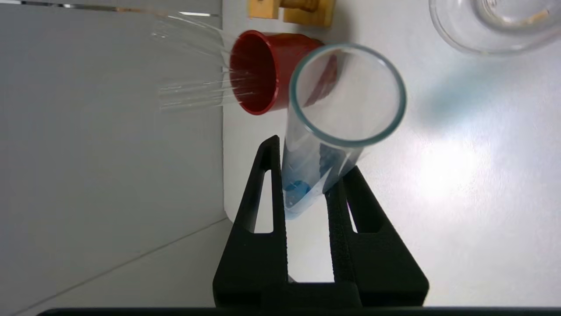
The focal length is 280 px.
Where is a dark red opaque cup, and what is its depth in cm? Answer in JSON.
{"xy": [261, 93], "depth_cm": 31.2}
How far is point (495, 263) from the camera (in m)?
0.241
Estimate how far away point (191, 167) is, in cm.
52.3
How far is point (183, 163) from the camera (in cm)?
50.8
